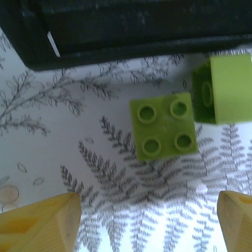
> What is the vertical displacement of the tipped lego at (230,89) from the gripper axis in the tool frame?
up by 4.7 centimeters
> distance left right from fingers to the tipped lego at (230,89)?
right by 3.6 centimeters
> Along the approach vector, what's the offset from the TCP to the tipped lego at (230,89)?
2.1 centimeters
